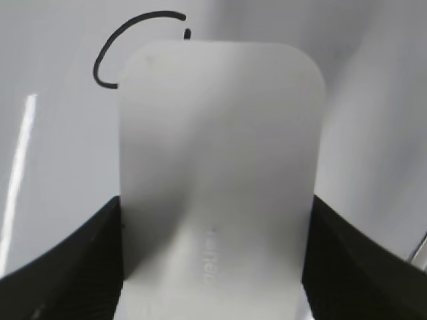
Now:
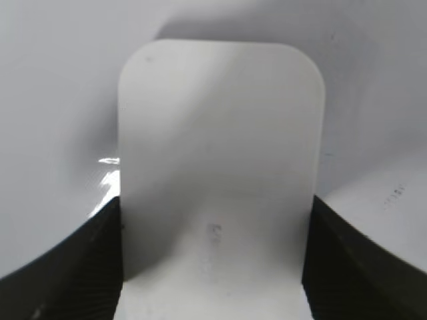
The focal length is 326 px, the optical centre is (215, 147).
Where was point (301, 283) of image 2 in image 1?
moved
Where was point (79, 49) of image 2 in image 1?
[2, 17]
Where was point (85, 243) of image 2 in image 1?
on the gripper
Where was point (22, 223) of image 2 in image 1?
[5, 140]
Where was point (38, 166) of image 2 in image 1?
[2, 98]
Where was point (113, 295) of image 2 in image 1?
on the gripper
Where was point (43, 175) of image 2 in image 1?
[7, 103]
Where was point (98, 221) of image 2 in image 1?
on the gripper
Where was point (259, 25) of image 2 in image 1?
out of view
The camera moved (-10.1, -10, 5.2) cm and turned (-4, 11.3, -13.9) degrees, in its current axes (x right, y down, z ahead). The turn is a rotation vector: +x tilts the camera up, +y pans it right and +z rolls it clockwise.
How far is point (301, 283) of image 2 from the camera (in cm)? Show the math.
In image 1: it moved, so can't triangulate
Depth by eye ~ 11.0 cm
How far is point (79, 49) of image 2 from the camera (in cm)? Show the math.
In image 1: (2, 17)
Lens distortion: small
Corrected for the turn = (2, 17) rotated by (4, -11.3, 13.9) degrees = (-64, -101)
Shift in y = -101 - 49 = -150 px
Pixels from centre = -101 - 147 = -248 px
Depth = (focal length * move down - pixels from centre * move ahead) / shift = (326 * (-10) - (-248) * 5.2) / (-150) = (-3260 - (-1289.6)) / (-150) = -1970.4 / (-150) = 13.1 cm
